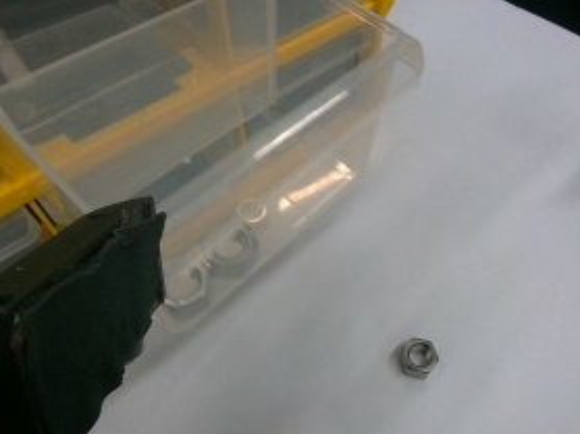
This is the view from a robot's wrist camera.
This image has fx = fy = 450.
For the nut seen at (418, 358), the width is 0.022 meters.
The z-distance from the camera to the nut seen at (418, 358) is 0.276 meters.
